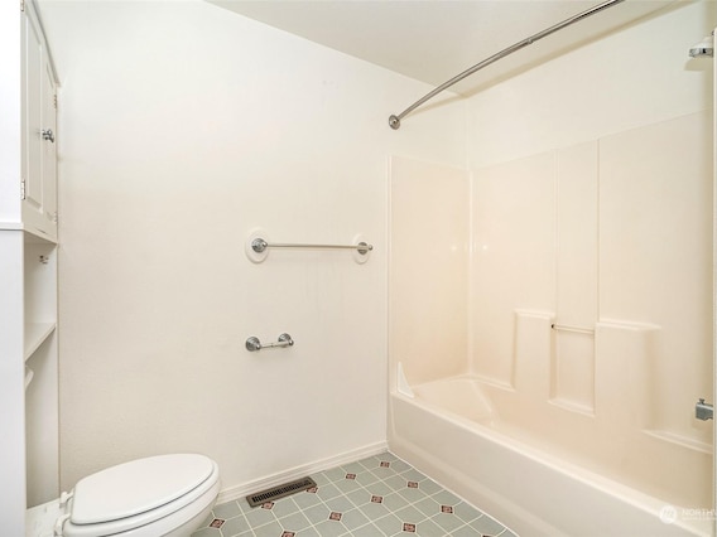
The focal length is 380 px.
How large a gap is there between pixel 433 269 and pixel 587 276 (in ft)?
2.82

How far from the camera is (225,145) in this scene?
1766 mm

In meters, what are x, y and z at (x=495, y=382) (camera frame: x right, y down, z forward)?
(0.90, 0.75, 2.51)

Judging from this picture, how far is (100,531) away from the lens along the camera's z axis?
3.56 feet

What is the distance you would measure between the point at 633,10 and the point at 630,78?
294mm

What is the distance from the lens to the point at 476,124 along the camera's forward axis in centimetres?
263

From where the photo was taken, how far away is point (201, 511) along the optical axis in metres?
1.24

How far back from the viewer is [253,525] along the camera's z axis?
1.61 meters

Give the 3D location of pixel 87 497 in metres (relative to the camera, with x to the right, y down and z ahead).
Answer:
(-0.87, 0.74, 1.18)

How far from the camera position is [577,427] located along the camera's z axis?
81.7 inches

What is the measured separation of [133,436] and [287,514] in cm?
75

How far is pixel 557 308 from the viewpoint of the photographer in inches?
86.0

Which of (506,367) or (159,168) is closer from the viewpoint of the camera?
(159,168)

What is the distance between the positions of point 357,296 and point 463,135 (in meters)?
1.43

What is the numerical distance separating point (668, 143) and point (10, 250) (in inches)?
98.3

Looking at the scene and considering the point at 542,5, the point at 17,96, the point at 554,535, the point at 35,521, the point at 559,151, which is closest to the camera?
the point at 17,96

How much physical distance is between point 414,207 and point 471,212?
53 centimetres

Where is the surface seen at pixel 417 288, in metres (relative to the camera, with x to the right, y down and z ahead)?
(0.37, 0.13, 2.42)

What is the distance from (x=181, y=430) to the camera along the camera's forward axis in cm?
166

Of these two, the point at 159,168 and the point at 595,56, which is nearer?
the point at 159,168

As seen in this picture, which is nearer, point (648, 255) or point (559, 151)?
point (648, 255)

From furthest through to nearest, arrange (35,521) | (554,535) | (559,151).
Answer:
(559,151) > (554,535) > (35,521)

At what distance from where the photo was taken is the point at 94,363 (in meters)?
1.49
